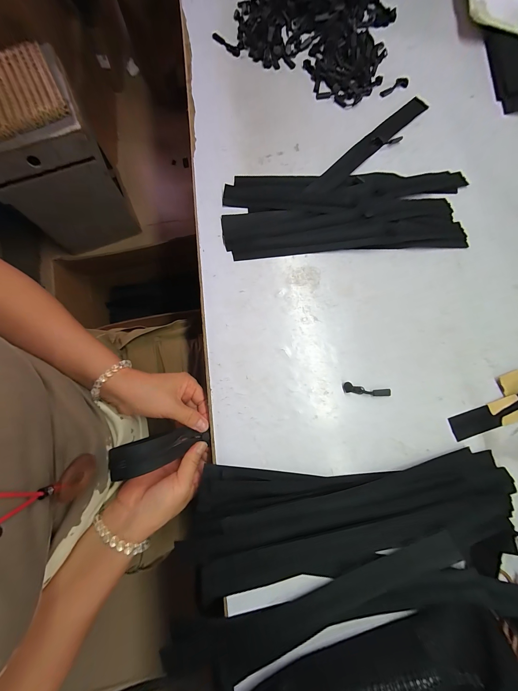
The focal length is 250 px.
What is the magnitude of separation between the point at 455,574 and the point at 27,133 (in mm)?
1324

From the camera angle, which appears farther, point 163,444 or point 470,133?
point 470,133

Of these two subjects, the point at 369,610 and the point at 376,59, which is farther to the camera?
the point at 376,59

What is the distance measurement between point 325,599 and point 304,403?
0.699ft

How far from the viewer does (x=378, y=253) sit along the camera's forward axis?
0.371 meters

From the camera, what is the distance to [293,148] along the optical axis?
15.87 inches

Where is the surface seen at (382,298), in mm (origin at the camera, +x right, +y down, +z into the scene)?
(180, -69, 362)

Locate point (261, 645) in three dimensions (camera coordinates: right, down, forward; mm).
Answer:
(3, 326, 269)

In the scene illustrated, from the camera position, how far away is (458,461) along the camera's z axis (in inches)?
12.00

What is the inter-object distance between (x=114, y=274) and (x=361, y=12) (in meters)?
0.907

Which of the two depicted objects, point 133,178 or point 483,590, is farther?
point 133,178

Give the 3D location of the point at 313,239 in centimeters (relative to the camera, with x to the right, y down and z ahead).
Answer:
(8.0, -15.6, 36.7)

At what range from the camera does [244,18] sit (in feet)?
1.460

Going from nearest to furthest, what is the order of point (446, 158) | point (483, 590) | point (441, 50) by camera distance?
point (483, 590) < point (446, 158) < point (441, 50)

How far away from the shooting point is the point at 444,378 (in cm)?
34.1

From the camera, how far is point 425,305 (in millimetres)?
361

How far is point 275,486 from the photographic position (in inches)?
11.67

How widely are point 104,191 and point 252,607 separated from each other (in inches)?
48.67

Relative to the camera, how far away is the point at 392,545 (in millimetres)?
287

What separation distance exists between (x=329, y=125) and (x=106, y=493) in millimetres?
619

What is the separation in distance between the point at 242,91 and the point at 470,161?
1.305 feet

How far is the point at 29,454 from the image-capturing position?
17.7 cm

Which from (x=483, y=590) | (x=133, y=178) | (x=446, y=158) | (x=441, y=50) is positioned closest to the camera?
(x=483, y=590)
